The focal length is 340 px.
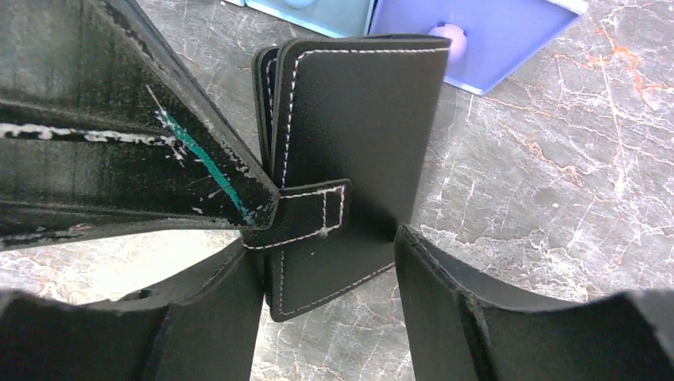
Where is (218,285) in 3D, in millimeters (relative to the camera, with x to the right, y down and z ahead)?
(-28, 23, 83)

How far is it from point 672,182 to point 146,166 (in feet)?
0.86

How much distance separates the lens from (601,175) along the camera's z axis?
193 millimetres

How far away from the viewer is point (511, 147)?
0.634ft

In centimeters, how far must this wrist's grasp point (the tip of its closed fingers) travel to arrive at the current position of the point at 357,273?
2.2

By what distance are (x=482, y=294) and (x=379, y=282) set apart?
0.11 meters

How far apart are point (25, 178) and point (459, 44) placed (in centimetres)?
16.0

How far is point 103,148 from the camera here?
7.3 cm

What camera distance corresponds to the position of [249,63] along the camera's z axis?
19.5cm

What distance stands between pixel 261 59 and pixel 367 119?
0.128 feet

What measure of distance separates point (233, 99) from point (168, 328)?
6.12 inches

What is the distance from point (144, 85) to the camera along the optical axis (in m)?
0.07

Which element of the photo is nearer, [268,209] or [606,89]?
[268,209]

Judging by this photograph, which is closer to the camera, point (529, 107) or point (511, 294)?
point (511, 294)

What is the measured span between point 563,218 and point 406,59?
0.14m

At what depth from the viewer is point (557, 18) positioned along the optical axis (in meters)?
0.13

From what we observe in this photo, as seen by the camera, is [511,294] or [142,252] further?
[142,252]

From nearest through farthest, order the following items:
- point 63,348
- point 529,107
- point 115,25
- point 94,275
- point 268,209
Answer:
point 63,348 → point 115,25 → point 268,209 → point 94,275 → point 529,107

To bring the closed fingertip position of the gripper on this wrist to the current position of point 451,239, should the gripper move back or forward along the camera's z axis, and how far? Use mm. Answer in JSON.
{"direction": "forward", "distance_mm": 35}

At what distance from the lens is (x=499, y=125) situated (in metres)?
0.20

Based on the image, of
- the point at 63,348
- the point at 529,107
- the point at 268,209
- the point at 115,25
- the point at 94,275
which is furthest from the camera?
the point at 529,107

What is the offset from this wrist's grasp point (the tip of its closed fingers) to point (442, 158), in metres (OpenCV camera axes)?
(0.061, -0.035, 0.041)

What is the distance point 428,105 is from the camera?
133 mm

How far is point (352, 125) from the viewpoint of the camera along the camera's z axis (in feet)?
0.37

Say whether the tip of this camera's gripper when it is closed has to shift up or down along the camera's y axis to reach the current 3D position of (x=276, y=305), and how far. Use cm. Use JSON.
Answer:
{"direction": "down", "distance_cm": 2.6}

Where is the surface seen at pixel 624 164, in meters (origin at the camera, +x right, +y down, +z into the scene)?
(0.165, -0.015, 0.194)

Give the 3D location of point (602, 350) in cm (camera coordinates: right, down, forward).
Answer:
(3.0, 1.8, 3.8)
